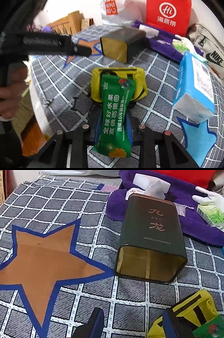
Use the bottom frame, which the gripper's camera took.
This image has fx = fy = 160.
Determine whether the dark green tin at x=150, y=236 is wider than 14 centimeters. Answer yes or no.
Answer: no
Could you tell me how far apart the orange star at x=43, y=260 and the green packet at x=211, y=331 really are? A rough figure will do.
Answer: 23 centimeters
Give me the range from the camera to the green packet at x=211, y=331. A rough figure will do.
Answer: 15 centimeters
